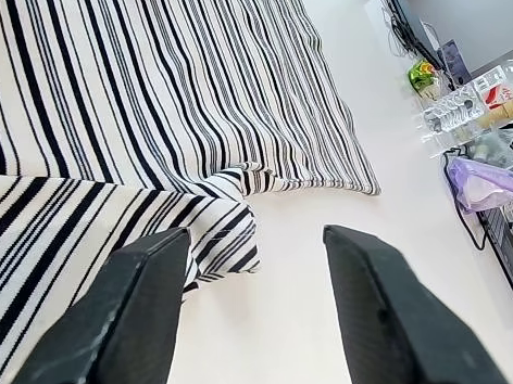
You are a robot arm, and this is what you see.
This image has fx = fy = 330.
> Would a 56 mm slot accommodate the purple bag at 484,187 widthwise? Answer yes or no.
No
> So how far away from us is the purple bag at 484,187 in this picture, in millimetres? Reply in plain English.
The depth of the purple bag at 484,187 is 615 mm.
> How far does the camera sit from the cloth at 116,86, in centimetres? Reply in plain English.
From the viewpoint of this photo, the cloth at 116,86 is 16.2 cm away.
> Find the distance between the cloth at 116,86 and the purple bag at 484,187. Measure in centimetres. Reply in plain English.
The cloth at 116,86 and the purple bag at 484,187 are 66.4 cm apart.
